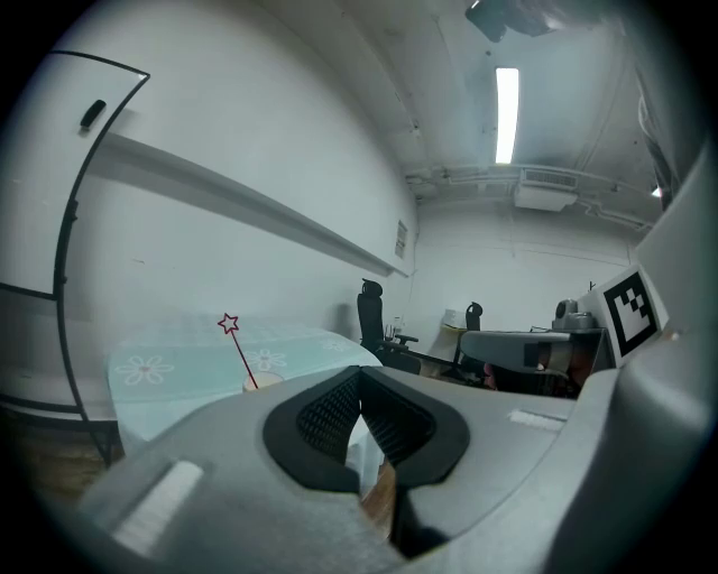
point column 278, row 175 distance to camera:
2.8 feet
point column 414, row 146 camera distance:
6.3 feet
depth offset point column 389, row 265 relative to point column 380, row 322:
2.0 feet
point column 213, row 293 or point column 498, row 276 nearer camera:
point column 213, row 293
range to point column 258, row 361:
1.6 feet
